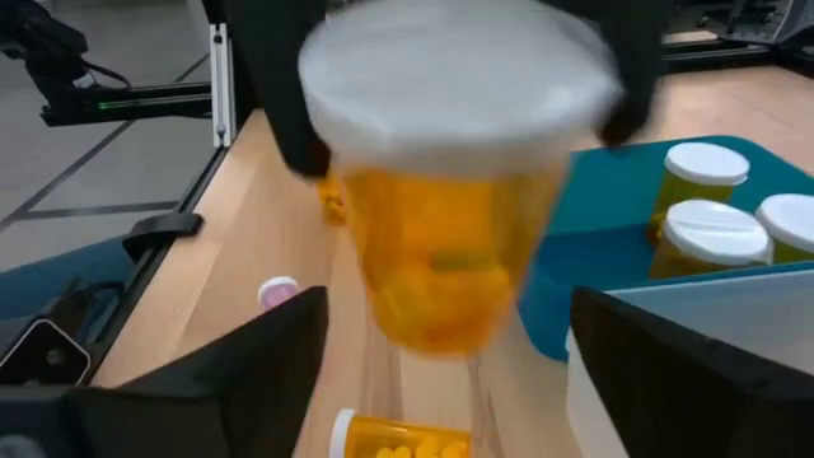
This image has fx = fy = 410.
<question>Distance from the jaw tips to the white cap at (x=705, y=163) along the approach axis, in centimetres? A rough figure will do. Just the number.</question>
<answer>16</answer>
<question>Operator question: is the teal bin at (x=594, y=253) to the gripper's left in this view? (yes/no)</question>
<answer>No</answer>
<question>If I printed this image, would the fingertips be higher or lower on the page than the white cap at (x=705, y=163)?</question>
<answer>Lower</answer>
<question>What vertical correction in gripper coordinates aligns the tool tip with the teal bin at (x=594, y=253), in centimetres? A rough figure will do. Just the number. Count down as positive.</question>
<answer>6</answer>
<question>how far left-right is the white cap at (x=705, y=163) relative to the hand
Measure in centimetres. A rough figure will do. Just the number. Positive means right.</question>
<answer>18</answer>
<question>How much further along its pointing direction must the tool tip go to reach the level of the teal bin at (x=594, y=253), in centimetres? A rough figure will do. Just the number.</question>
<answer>18</answer>
